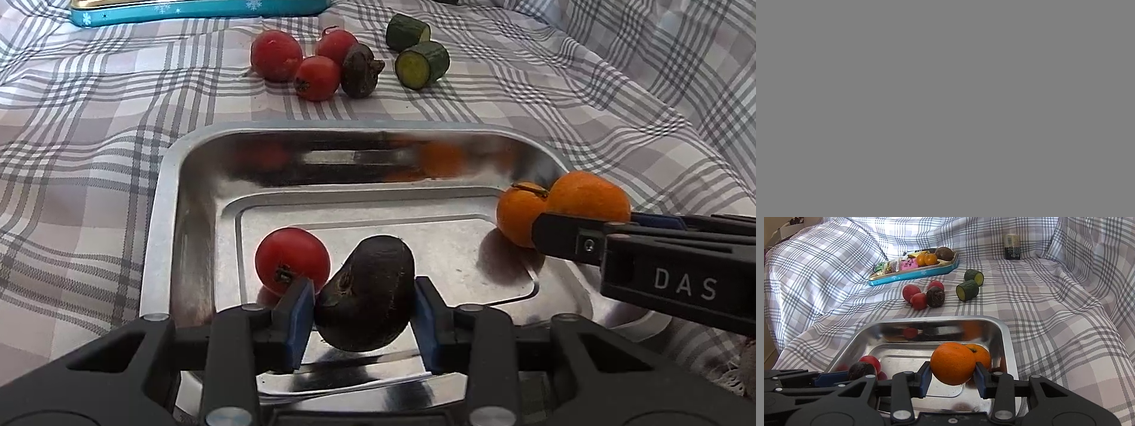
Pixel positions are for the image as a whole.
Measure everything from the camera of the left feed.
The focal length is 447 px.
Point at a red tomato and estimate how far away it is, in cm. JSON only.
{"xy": [293, 259], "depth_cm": 18.5}
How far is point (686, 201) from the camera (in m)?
0.233
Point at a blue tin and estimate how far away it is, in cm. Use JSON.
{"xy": [197, 1], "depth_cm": 41.1}
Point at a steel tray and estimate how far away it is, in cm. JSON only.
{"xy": [168, 223], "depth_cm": 18.3}
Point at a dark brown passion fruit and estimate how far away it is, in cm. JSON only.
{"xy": [367, 297], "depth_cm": 13.4}
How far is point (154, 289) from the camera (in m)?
0.152
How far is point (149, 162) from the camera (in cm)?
23.1
